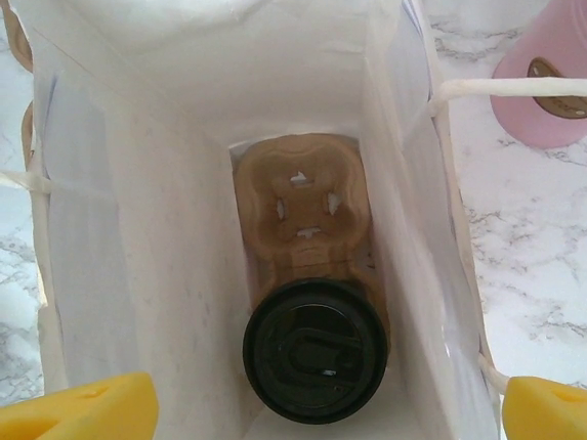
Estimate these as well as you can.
Question: Which border of the frame, right or left, lies nearest the white paper bag at x=184, y=247?
Answer: Left.

Question: Suppose the image is mirrored top-to-bottom; is the brown cardboard carrier at x=299, y=201 then positioned higher in it than the takeout coffee at x=316, y=349?
Answer: No.

Question: Using a heat-style depth colormap where near is light and far is dark, would the brown cardboard carrier at x=299, y=201 or the takeout coffee at x=316, y=349 be the darker patch? Answer the brown cardboard carrier at x=299, y=201 or the takeout coffee at x=316, y=349.
Answer: The brown cardboard carrier.

Question: Where, right or left, would the white paper bag at x=184, y=247 be in a top-bottom flipped copy of the picture?
Answer: Left.

